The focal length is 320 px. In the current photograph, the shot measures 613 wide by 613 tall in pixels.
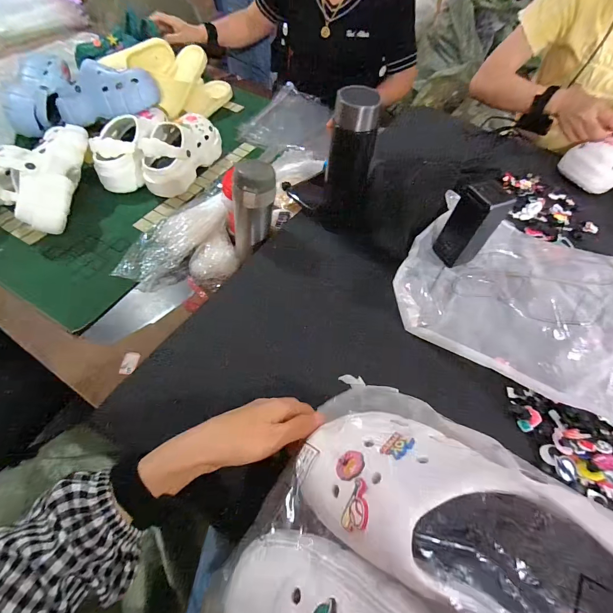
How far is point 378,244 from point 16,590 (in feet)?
1.745

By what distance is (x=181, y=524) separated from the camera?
59.8cm

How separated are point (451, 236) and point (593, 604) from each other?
17.48 inches

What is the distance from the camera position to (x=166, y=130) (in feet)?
2.495

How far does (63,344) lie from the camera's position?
1.674 ft

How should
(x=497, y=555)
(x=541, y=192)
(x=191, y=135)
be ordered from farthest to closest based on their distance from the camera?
(x=191, y=135) > (x=541, y=192) > (x=497, y=555)

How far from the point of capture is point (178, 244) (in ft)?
1.999

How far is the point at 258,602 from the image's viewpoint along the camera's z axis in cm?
22.3

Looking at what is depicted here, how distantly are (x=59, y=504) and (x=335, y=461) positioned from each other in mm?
206

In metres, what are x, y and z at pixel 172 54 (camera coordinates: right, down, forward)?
(-0.362, -0.680, 0.851)

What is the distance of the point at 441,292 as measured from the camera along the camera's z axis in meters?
0.495

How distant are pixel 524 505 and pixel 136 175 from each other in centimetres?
82.7

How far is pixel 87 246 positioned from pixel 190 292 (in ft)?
0.833

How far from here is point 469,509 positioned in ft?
0.617

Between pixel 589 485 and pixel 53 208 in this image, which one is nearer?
pixel 589 485

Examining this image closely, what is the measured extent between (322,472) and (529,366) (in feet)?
1.023

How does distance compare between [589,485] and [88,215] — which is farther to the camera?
[88,215]

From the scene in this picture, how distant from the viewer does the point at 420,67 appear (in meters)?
1.754

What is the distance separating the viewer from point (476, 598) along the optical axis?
15.8 centimetres

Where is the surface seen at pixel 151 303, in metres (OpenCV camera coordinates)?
(-0.287, -0.005, 0.585)

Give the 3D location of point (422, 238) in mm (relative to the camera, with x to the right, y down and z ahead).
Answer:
(197, -116, 538)

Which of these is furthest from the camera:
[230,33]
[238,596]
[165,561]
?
[230,33]

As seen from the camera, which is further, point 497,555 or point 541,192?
point 541,192
